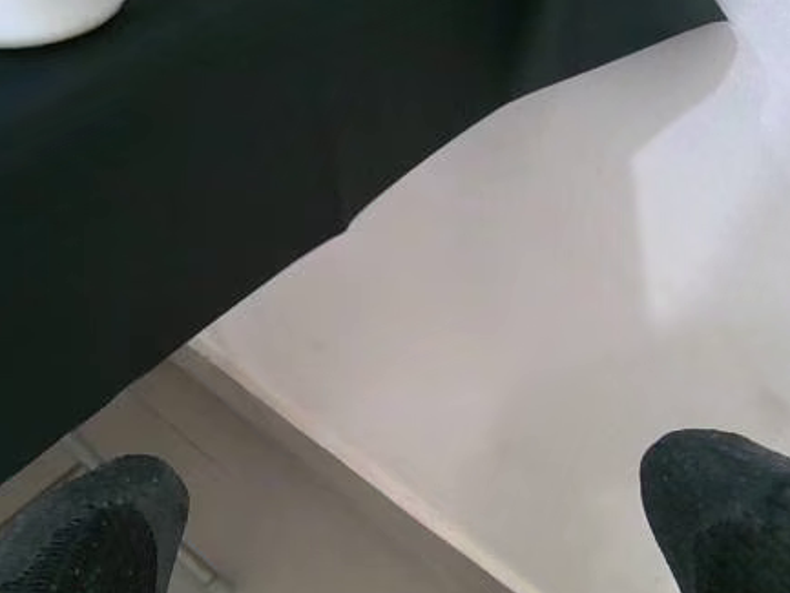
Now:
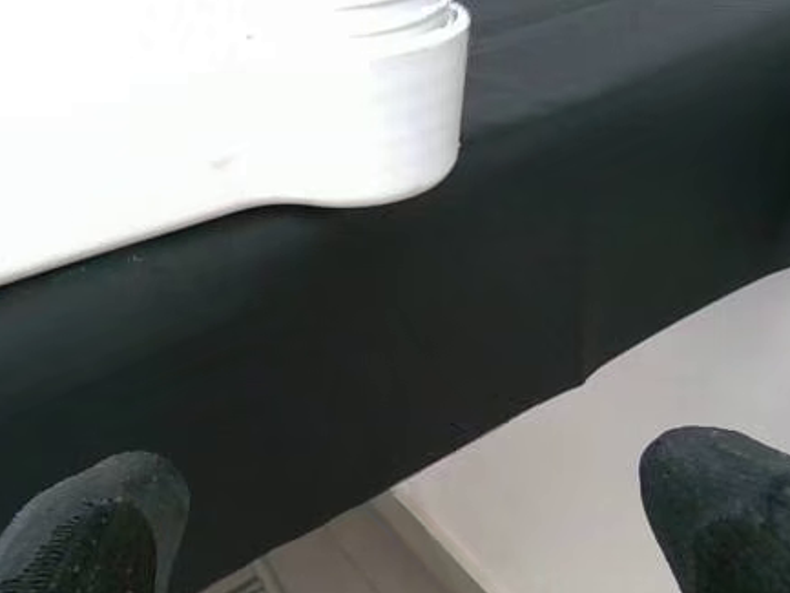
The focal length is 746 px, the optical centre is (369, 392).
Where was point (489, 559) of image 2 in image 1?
[305, 404]
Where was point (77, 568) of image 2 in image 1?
on the gripper
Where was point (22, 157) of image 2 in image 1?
out of view
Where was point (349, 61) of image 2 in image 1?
out of view
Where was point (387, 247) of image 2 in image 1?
[86, 89]
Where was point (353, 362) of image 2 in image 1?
[77, 217]
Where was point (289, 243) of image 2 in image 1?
out of view
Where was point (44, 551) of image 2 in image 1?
on the gripper
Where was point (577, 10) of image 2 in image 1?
out of view
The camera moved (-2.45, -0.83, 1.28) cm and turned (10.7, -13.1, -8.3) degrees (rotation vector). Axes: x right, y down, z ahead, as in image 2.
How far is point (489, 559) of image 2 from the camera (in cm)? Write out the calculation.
Same point in image 1: (305, 404)
Lens distortion: small
Corrected for the turn = (305, 404) rotated by (-10.7, 13.1, 8.3) degrees = (465, 549)
Disparity in x = 465 − 489 = -24 px
Pixels from centre = 465 − 369 = 96 px
Depth = (focal length × move right − pixels from centre × move ahead) / disparity = (746 × (-2.45) − 96 × 1.28) / (-24) = (-1827.7 − 122.88) / (-24) = -1950.58 / (-24) = 81.3 cm
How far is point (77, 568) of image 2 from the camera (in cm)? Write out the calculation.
Same point in image 1: it moves with the camera, so can't triangulate
Depth ≈ 6.9 cm
